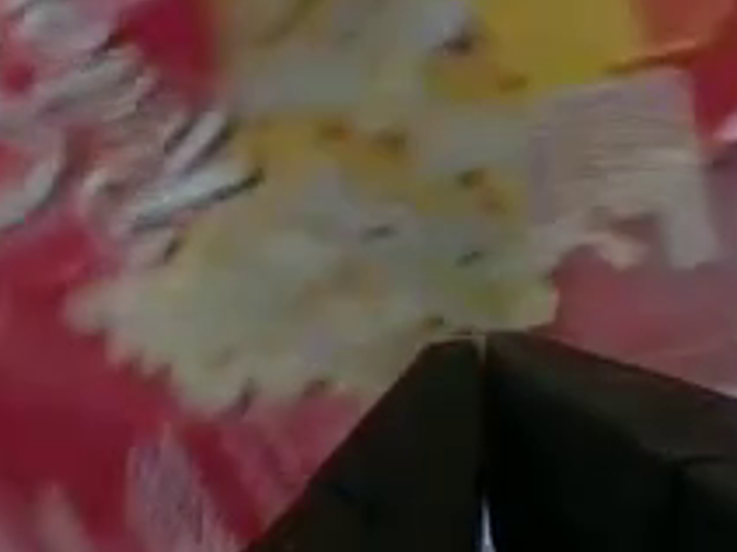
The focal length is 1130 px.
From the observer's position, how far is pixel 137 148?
0.110 metres

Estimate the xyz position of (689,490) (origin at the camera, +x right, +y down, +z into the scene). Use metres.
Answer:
(0.019, 0.013, 0.068)

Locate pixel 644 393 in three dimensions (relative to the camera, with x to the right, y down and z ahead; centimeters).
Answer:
(2.0, 0.8, 8.4)

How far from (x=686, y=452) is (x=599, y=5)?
2.04 inches

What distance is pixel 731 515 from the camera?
6.4 cm

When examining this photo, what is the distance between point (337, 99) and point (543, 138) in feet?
0.068

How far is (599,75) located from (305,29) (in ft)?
0.095

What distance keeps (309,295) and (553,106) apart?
3.1 centimetres

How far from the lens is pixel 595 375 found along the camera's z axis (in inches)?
3.56

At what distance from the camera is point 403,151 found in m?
0.111

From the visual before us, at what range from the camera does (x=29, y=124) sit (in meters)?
0.107

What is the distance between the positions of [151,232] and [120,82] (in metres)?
0.016

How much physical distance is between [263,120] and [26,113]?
2.2cm

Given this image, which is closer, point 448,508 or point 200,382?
point 448,508

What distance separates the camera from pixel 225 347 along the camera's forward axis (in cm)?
11.9

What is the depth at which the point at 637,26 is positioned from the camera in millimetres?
108

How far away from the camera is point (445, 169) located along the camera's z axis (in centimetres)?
11.2

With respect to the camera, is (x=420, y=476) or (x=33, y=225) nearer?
(x=420, y=476)

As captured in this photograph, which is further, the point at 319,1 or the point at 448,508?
the point at 319,1

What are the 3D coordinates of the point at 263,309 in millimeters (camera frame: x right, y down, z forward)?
(-11, 3, 117)

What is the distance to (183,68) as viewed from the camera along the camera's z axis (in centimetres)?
10.6
